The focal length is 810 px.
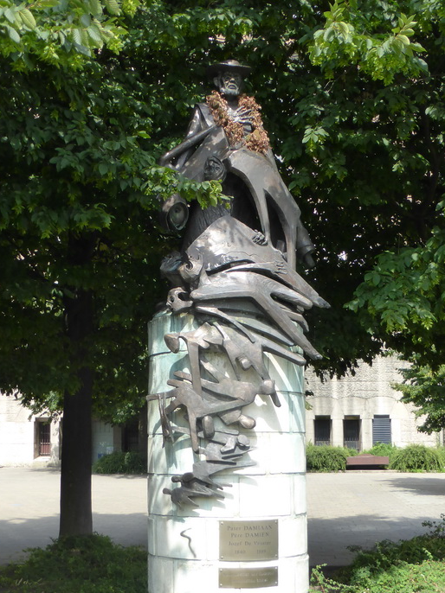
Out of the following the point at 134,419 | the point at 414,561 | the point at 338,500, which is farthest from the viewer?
the point at 134,419

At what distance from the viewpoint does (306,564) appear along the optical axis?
732 cm

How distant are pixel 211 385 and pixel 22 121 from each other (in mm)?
2895

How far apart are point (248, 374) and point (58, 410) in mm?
13763

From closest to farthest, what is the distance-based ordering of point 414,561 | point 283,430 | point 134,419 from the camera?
point 283,430 < point 414,561 < point 134,419

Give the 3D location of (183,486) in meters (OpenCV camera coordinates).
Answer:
(-0.33, 1.64, 6.89)

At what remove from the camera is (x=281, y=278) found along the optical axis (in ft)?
24.7

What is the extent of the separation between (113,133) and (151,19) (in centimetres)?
134

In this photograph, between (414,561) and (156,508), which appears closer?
(156,508)

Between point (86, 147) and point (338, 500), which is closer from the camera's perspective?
point (86, 147)

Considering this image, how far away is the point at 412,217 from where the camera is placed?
367 inches

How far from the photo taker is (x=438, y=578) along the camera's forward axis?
7.39m

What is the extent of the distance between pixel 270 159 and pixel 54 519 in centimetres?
1177

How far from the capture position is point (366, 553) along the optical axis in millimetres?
9011

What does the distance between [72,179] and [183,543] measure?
3.47 meters

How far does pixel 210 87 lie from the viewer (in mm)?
9004

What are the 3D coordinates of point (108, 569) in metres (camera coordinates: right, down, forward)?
(-1.36, 3.26, 9.44)

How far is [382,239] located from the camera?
969 centimetres

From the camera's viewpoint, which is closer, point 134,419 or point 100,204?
point 100,204

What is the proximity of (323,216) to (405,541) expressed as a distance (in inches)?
156

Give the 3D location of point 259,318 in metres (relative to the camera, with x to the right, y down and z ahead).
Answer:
(0.33, 0.20, 7.32)

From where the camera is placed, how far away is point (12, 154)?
768 centimetres

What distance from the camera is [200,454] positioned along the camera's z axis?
687 cm
